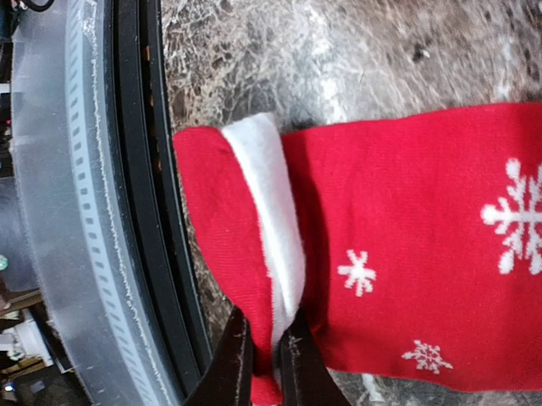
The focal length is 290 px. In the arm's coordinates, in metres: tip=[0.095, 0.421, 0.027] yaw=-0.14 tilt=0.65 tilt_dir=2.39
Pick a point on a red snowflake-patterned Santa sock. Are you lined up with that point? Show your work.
Red snowflake-patterned Santa sock: at (411, 247)
Spot straight below the gripper: (293, 282)
Gap right in the image ≈ 0.036 m
Gap up in the image ≈ 0.023 m
Image right, in the arm's axes = (cos(yaw), sin(yaw)) = (cos(-0.14), sin(-0.14)) = (0.990, -0.140)
Image up, in the arm's axes = (-sin(yaw), cos(yaw)) = (0.140, 0.990)
Move = gap right × image right + gap up × image up = 0.036 × (0.990, -0.140) + 0.023 × (0.140, 0.990) = (0.039, 0.018) m
Target = tip + move = (0.095, 0.421) + (0.039, 0.018) = (0.134, 0.439) m
Distance to move = √(0.039² + 0.018²) = 0.043 m
Lined up (within 0.02 m)? 0.043 ≥ 0.02, so no
